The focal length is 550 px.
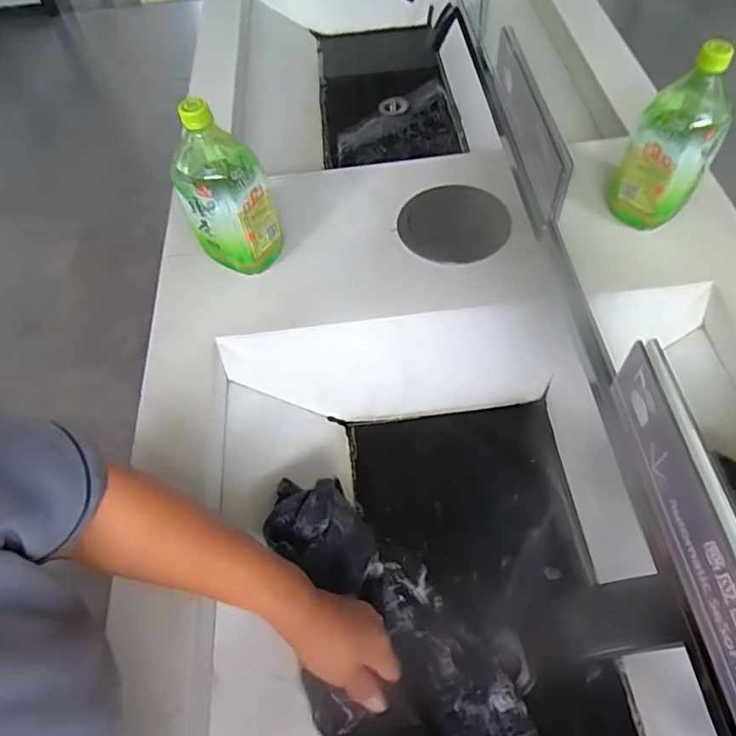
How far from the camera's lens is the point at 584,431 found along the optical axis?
2.117ft

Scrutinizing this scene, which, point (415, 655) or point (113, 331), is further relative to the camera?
point (113, 331)

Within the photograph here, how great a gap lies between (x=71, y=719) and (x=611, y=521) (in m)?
0.529

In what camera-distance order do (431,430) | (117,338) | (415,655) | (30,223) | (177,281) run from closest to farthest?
(415,655)
(177,281)
(431,430)
(117,338)
(30,223)

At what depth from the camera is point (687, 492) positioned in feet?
0.673

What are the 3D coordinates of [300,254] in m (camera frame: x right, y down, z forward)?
(-0.086, -0.144, 0.715)

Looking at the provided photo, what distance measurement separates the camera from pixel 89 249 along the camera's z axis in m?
2.128

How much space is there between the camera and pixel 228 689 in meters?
0.491

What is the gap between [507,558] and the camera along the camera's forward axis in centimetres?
59.9

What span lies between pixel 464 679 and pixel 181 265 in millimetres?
535

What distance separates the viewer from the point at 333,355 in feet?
2.187

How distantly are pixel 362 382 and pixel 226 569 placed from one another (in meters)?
0.312

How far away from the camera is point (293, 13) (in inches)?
50.11

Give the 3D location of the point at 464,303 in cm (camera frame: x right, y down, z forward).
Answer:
(11.3, -7.5, 64.5)

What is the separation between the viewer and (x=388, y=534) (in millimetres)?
630

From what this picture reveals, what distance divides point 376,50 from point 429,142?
16.26 inches

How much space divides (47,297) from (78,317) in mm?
144

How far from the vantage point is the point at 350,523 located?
0.573 meters

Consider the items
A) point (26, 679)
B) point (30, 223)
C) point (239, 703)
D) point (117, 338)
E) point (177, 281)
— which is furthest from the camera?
point (30, 223)

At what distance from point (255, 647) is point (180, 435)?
0.224 meters

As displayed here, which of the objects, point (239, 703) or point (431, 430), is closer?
point (239, 703)

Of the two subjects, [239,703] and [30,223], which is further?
[30,223]

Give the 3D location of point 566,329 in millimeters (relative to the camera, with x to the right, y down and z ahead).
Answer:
(234, -45, 646)
